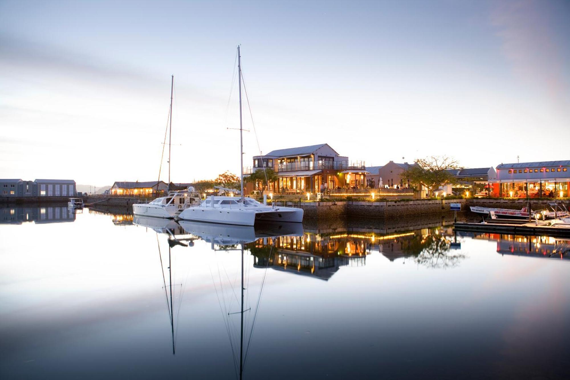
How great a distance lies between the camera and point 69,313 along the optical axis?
9922mm

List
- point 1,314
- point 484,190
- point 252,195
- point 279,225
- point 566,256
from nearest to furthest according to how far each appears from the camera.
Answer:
1. point 1,314
2. point 566,256
3. point 279,225
4. point 252,195
5. point 484,190

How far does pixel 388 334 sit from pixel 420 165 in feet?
173

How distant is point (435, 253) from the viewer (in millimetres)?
20281

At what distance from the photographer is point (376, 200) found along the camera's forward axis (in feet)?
134

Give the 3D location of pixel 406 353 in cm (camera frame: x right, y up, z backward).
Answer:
(242, -325, -732)

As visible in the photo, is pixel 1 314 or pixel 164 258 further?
pixel 164 258

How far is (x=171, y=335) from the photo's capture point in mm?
8406

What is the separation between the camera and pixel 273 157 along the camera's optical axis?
6038cm

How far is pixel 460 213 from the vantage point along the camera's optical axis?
50.6m

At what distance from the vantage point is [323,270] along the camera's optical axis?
15.6 metres

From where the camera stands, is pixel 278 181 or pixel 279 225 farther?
pixel 278 181

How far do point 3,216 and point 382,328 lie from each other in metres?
58.1

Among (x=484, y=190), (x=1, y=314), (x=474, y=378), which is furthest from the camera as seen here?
(x=484, y=190)

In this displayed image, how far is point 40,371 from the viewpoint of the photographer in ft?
21.8

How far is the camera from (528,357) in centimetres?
711

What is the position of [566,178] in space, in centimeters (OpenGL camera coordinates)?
(4113, 171, -5381)

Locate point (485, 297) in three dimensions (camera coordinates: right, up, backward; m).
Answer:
(6.26, -3.34, -11.49)

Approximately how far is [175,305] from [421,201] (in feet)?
133

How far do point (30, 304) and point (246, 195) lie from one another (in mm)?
44633

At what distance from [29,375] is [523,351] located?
9.32 meters

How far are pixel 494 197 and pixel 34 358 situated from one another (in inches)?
2278

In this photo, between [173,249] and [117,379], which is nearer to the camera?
[117,379]
